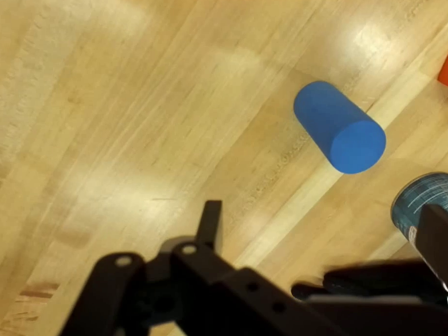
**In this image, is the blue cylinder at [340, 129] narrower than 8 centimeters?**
Yes.

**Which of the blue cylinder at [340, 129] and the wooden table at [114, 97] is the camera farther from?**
The wooden table.

